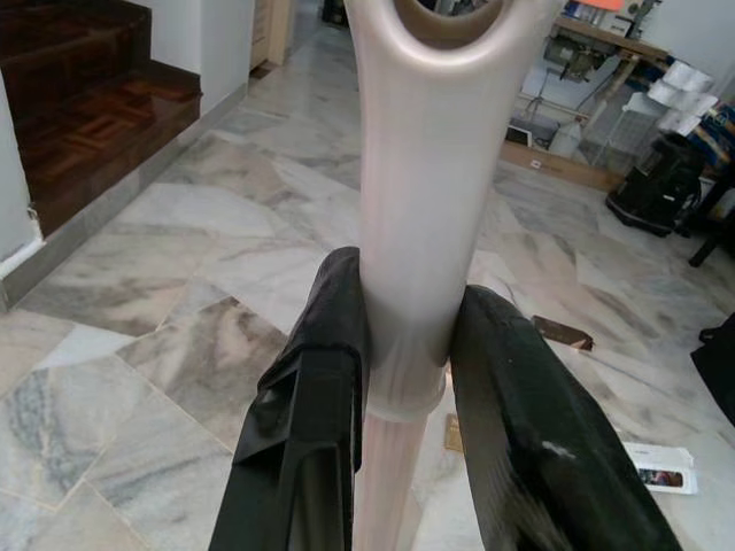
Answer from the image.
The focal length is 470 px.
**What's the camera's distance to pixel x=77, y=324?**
101 centimeters.

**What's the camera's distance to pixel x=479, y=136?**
7 centimeters.

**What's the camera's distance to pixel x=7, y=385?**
87 centimeters.

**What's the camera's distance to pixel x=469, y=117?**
6 centimeters.

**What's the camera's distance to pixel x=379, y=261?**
8 centimeters.

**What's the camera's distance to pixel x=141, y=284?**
115 centimeters.

